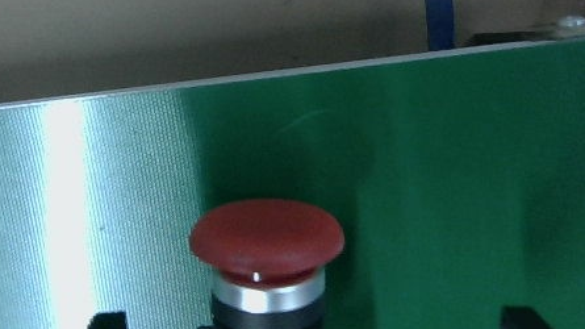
The red button, length end to end? Roughly is fine.
close to 4 cm

Please tell me the depth of the red button as seen from the camera. Roughly is fine.
Looks like 15 cm.

